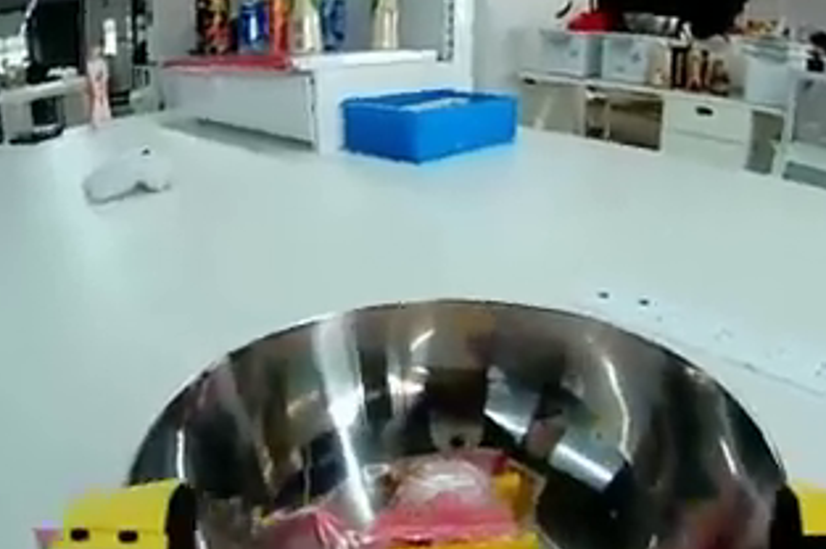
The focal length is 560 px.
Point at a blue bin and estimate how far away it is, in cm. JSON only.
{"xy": [434, 125], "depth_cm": 86.8}
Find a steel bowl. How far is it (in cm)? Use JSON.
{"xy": [658, 476], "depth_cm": 16.4}
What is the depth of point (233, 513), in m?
0.156
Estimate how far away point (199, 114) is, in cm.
128.8
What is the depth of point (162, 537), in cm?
7.0
